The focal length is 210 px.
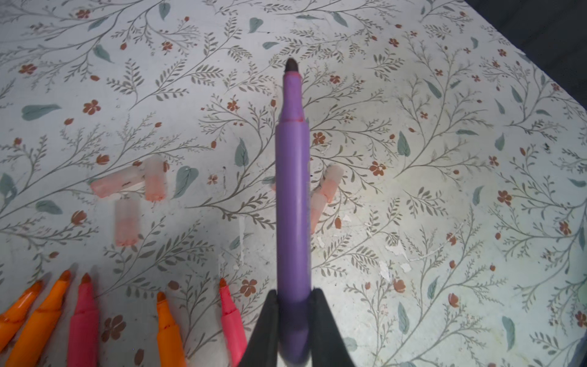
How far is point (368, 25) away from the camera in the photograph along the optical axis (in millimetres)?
319

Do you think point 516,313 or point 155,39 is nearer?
point 516,313

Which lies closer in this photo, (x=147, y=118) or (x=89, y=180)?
(x=89, y=180)

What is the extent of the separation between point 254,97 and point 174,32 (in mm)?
136

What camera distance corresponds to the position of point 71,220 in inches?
7.06

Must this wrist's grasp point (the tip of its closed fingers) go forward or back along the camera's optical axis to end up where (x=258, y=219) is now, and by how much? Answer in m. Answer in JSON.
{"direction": "forward", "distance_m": 0.108}

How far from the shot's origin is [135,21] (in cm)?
25.8

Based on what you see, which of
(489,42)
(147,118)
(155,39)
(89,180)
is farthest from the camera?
(489,42)

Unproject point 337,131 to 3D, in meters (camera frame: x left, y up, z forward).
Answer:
(-0.052, 0.058, 0.247)

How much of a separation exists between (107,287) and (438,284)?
0.980 feet

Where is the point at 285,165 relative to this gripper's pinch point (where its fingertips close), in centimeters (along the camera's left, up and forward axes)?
(0.3, 5.8, -1.2)

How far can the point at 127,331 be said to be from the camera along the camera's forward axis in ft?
0.526

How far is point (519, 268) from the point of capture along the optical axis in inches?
8.77

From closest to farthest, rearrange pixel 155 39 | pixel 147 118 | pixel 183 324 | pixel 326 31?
1. pixel 183 324
2. pixel 147 118
3. pixel 155 39
4. pixel 326 31

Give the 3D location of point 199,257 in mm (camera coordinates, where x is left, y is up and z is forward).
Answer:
(84, -62, 184)

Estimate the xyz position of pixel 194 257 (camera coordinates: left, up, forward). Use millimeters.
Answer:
(88, -61, 184)

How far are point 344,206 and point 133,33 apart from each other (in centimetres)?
31.9

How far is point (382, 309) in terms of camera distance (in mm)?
191

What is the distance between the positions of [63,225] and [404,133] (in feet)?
1.182

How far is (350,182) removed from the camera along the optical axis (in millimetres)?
229

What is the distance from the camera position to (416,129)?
26.5 centimetres

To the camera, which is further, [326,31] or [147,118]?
[326,31]

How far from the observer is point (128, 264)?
0.573 feet

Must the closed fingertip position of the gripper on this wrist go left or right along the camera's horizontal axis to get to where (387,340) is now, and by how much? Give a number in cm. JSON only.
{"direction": "right", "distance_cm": 8.4}

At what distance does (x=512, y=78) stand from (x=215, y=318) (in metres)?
0.510

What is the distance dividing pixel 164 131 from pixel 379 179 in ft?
0.784

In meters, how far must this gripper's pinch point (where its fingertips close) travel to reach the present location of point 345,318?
0.119
